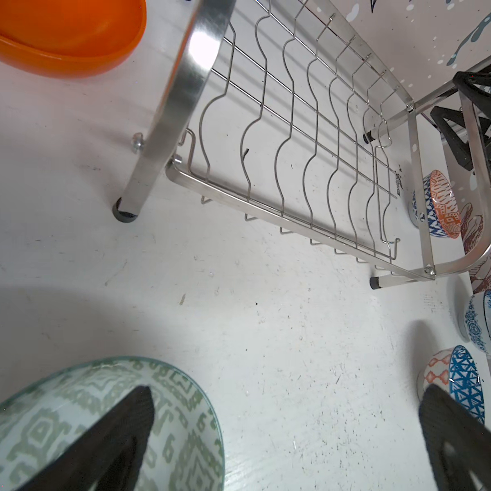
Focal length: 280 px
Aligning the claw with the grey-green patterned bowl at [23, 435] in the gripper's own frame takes 5.3 inches left and 2.4 inches down.
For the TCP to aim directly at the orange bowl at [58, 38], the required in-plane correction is 5.6 inches left and 4.6 inches up.
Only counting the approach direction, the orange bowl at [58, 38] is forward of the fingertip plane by 6.0 inches.
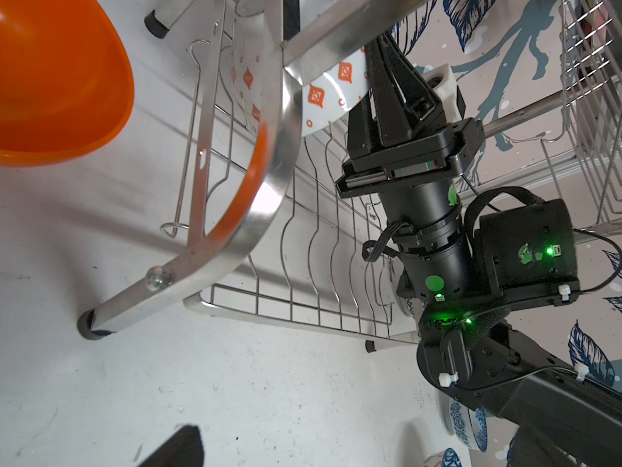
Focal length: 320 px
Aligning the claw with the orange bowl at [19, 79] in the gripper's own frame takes 6.5 inches left and 3.6 inches up.
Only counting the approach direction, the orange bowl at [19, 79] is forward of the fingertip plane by 4.6 inches.
